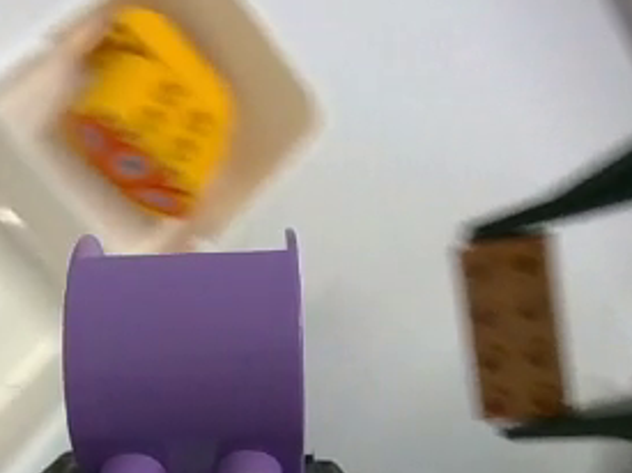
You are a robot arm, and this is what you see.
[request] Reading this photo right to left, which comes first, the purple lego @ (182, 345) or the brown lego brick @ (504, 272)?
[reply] the brown lego brick
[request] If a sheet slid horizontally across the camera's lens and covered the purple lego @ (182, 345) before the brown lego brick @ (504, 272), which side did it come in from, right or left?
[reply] left
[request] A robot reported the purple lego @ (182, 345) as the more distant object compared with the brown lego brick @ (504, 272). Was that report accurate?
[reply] no
